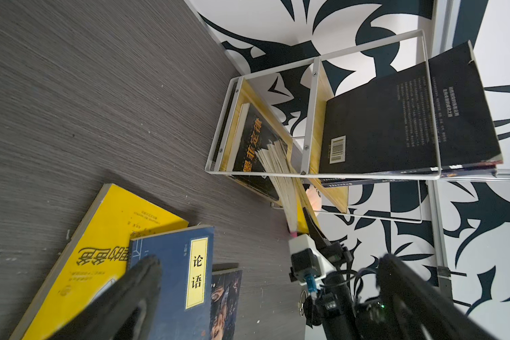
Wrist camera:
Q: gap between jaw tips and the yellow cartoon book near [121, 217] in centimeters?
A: The separation between the fingertips and the yellow cartoon book near [121, 217] measures 26.0 centimeters.
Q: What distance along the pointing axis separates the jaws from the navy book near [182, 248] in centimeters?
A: The navy book near [182, 248] lies ahead of the gripper tips, along the gripper axis, by 17.5 centimeters.
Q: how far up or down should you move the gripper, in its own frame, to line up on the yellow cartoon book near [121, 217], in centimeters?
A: The TCP, moving up or down in the gripper's frame to center on the yellow cartoon book near [121, 217], needs to go 11.8 centimeters down.
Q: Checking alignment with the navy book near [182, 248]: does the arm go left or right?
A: The navy book near [182, 248] is positioned to the gripper's left.
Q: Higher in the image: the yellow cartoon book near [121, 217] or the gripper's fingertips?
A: In the image, the yellow cartoon book near [121, 217] appears higher than the gripper's fingertips.
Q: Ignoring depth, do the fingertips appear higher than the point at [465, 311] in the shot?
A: Yes.
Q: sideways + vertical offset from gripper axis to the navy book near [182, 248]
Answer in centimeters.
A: Aligning the claw with the navy book near [182, 248] in the gripper's frame takes 12.6 centimeters left and 20.1 centimeters down.
